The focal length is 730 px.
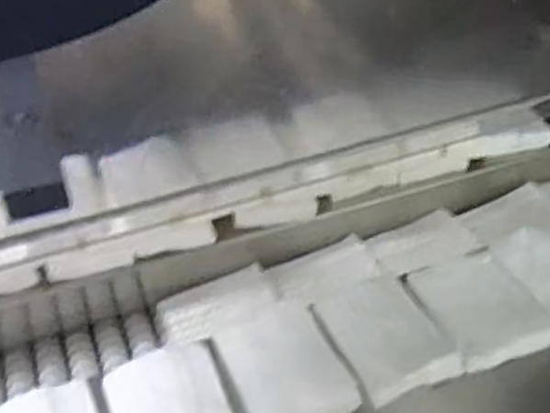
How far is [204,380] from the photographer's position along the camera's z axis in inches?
20.23

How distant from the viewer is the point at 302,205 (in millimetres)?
678

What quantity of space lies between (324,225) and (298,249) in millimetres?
34

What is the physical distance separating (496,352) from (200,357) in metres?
0.214

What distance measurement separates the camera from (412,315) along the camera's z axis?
0.553 metres

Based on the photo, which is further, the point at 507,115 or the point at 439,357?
the point at 507,115

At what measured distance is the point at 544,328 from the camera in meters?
0.532

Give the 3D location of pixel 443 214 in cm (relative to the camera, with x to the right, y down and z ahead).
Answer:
(17.1, 0.8, 73.3)

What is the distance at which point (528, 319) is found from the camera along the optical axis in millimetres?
540

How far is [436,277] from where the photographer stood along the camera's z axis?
0.588 meters

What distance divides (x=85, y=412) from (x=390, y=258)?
316mm

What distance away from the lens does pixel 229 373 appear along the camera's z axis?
1.660ft

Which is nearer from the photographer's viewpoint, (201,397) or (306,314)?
(201,397)

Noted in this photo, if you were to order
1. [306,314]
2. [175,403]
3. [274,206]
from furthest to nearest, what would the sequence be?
[274,206] > [306,314] > [175,403]

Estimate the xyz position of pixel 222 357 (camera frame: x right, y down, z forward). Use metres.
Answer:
(-0.038, 0.108, 0.521)

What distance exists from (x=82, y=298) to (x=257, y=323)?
0.794 feet

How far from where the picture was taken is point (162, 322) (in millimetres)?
660

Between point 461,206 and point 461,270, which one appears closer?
point 461,270

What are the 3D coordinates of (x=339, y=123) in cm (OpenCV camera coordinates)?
(6.6, -8.5, 73.9)

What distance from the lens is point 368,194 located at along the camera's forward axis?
0.701m

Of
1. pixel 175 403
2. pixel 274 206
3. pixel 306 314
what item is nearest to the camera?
pixel 175 403

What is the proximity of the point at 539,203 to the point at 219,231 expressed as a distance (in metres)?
0.324

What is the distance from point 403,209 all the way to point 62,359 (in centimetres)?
35.0
